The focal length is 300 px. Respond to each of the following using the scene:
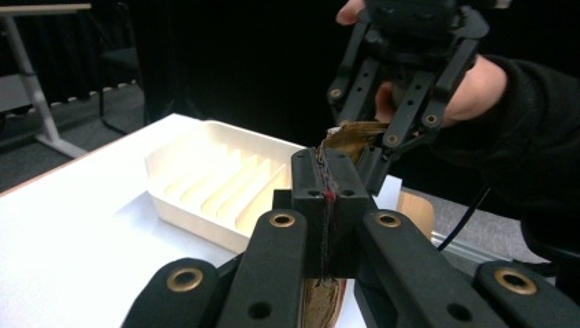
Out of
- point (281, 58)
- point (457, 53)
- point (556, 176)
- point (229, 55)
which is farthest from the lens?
point (229, 55)

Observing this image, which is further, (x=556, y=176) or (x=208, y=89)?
(x=208, y=89)

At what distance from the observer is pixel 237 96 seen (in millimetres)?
1296

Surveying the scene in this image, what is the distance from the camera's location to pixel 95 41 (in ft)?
6.76

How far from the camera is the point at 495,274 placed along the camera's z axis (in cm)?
5.6

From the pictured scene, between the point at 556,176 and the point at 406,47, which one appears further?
the point at 556,176

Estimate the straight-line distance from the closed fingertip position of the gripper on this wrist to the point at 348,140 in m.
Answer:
0.04

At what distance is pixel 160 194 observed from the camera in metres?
0.36

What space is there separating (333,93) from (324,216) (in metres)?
0.12

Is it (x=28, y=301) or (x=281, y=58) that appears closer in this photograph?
(x=28, y=301)

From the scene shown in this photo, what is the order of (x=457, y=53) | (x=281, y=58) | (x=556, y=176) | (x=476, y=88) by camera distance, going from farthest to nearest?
(x=281, y=58), (x=556, y=176), (x=476, y=88), (x=457, y=53)

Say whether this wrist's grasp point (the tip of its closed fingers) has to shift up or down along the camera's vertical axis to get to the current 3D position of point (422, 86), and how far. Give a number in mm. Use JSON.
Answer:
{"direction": "up", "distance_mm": 50}

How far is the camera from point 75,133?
1.71 m

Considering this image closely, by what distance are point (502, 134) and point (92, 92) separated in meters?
2.57

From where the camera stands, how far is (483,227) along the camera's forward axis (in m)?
1.36

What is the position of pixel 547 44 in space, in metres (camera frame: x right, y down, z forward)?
(0.703, -0.323, 0.797)

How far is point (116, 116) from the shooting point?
6.253 feet

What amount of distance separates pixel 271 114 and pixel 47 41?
1630 millimetres

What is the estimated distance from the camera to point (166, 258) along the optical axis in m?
0.34

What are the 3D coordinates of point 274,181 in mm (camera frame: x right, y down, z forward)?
(-19, 23, 392)

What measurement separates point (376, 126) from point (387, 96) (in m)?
0.06

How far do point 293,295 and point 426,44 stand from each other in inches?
6.70

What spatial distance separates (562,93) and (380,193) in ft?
0.93

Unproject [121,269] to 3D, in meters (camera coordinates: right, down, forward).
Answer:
(-0.185, 0.117, 0.324)

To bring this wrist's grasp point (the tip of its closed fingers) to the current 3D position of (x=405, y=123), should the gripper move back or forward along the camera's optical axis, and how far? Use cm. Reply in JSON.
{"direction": "forward", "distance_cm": 5.0}

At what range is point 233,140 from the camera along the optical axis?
43.9cm

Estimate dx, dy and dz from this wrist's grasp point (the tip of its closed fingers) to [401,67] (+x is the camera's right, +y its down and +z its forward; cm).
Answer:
(5.9, -6.6, 7.0)
